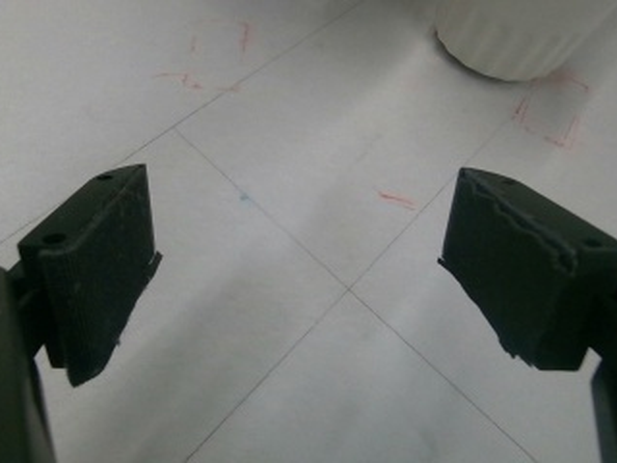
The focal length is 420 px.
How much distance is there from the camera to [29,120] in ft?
0.492

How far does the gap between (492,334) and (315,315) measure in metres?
0.059

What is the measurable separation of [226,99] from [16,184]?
3.35 inches

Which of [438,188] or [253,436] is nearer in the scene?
[253,436]

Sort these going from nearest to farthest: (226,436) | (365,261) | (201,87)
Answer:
(226,436) → (365,261) → (201,87)

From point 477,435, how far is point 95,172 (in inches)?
5.95

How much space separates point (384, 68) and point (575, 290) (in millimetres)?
144

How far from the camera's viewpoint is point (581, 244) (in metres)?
0.074

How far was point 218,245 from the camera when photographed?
14.0 cm

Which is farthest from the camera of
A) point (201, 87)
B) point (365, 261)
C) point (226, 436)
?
point (201, 87)

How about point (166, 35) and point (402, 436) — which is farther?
point (166, 35)

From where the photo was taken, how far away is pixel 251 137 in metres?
0.163

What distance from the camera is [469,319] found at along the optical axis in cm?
14.3

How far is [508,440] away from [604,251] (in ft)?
0.265

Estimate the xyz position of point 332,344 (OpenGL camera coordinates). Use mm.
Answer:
(7, -35, -131)

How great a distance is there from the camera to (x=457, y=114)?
7.33 inches

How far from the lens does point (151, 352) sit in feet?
0.396

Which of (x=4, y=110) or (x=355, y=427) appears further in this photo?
(x=4, y=110)

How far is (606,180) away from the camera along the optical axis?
7.06 inches

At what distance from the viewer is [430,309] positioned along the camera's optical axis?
0.467ft

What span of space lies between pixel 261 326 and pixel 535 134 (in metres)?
0.143

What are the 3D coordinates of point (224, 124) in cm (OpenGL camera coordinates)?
(-3.4, 4.3, -16.4)

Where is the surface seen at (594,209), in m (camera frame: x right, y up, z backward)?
(0.110, 0.009, -0.171)
